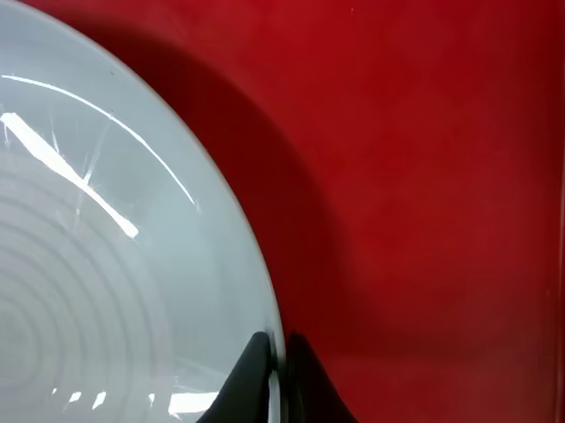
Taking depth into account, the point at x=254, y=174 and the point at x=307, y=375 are 0.049 m apart.
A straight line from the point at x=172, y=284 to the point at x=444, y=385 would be 0.076 m long.
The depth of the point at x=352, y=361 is 0.101 m.
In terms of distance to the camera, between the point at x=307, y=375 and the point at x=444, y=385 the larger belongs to the point at x=444, y=385.
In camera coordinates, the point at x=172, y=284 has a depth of 0.102 m.
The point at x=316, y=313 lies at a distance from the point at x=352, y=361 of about 0.016 m.
